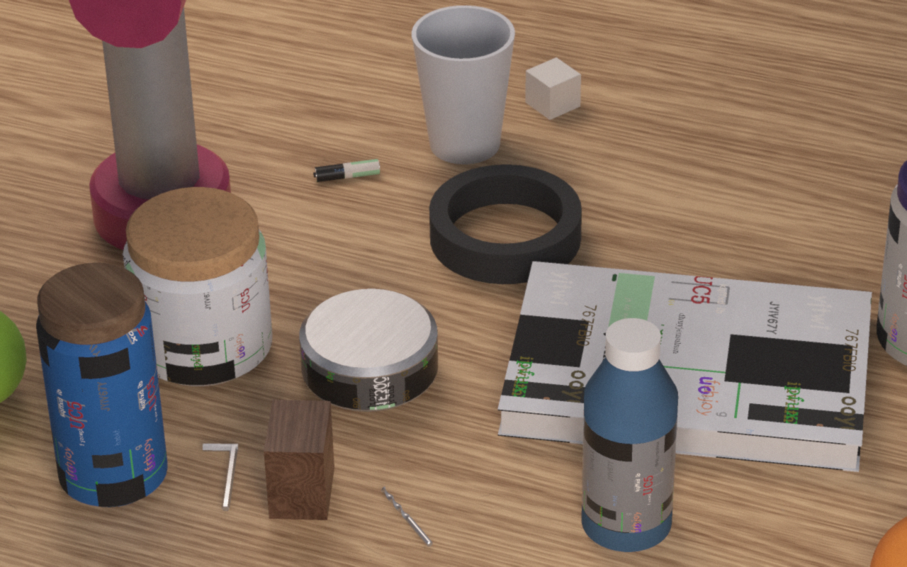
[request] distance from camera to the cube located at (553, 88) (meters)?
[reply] about 1.80 meters
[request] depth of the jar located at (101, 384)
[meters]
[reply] about 1.44 meters
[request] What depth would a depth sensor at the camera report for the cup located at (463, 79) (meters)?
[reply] about 1.72 meters
